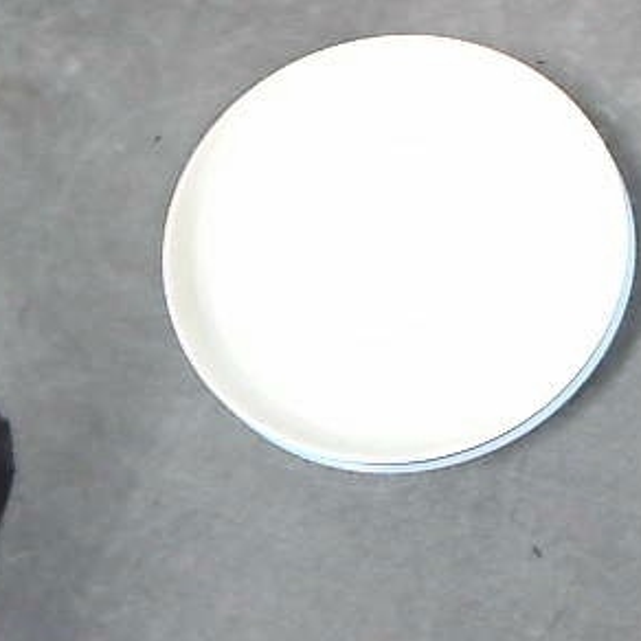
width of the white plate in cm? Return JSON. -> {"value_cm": 21.1}
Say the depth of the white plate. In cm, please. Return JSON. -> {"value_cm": 45.4}
